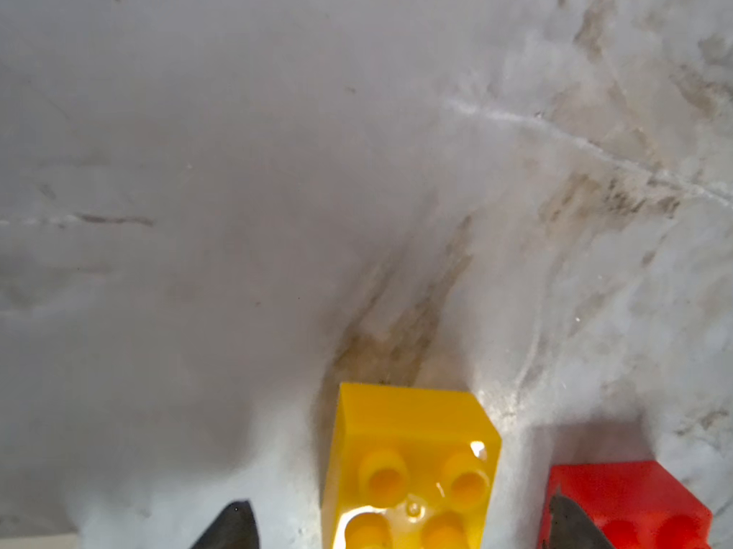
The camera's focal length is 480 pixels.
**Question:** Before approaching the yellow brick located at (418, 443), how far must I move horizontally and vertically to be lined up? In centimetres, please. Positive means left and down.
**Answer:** (-0.3, -1.7)

